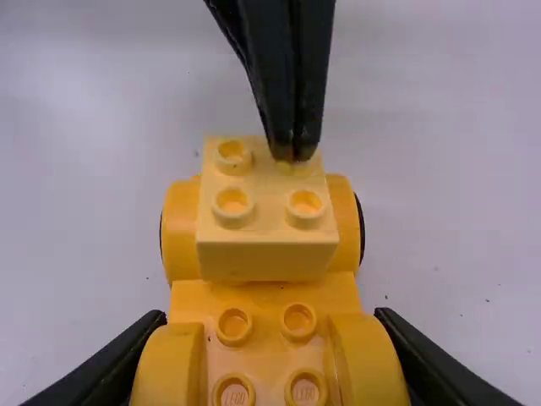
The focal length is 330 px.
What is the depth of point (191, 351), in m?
0.072
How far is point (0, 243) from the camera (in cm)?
12.6
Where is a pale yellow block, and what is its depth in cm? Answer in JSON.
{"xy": [266, 259], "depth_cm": 7.9}
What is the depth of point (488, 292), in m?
0.112
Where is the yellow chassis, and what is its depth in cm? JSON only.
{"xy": [266, 294], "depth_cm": 8.9}
